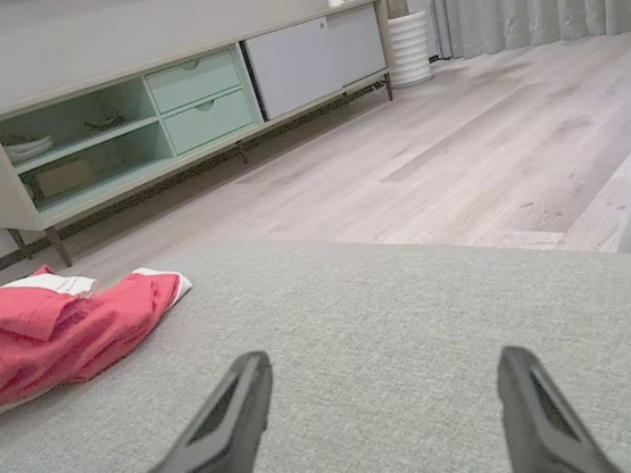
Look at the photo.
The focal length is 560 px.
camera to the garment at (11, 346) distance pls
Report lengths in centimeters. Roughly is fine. It's roughly 33 centimetres from the lens.
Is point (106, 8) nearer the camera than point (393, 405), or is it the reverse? Point (393, 405), by the look of it.
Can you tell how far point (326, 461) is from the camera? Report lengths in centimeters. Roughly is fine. Depth: 22 centimetres.
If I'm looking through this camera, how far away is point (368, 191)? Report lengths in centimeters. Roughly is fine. Depth: 177 centimetres.
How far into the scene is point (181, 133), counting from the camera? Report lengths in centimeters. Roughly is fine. Roughly 218 centimetres from the viewpoint.
